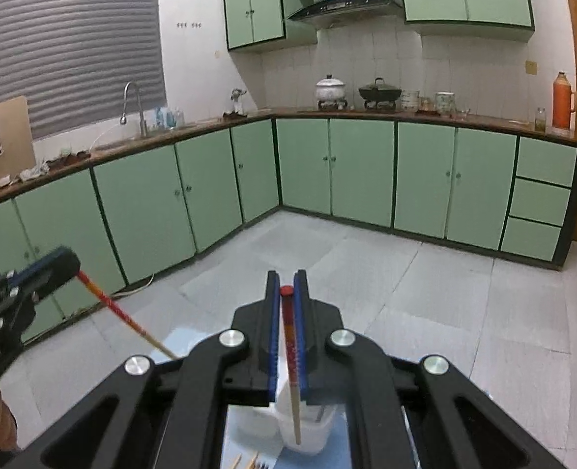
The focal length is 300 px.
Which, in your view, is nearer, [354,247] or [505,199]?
[505,199]

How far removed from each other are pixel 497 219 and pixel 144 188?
1990 millimetres

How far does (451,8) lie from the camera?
44.85 inches

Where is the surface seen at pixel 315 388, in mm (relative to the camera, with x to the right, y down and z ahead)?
(7, 40, 71)

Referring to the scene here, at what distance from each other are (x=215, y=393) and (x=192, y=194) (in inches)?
69.33

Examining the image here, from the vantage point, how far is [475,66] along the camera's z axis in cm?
153.4

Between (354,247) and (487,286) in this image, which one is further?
(354,247)

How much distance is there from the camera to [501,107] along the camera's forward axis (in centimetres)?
154.8

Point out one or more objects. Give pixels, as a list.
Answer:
- clear cup (309, 431)

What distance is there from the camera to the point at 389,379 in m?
0.066

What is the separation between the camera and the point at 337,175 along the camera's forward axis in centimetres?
202.5

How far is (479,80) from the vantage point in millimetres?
1563

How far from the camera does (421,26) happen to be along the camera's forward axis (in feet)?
4.552

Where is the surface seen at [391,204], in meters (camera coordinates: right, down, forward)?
(0.669, -0.187, 1.863)

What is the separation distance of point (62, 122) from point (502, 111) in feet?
9.588

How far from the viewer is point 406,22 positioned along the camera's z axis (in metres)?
1.351

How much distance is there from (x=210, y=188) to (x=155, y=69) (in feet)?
3.393
